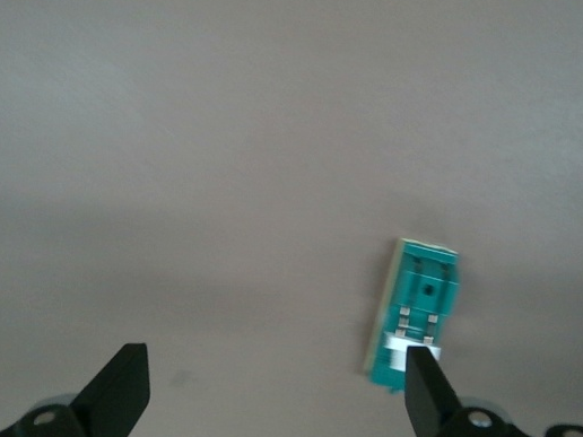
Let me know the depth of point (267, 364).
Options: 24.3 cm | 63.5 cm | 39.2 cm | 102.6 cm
39.2 cm
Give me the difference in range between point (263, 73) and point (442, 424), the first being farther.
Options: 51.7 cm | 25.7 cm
25.7 cm
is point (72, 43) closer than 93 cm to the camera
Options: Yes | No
Yes
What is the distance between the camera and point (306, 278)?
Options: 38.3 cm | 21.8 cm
38.3 cm
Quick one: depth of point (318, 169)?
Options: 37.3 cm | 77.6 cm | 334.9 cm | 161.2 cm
37.3 cm
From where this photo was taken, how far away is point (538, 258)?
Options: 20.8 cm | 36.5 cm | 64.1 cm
36.5 cm
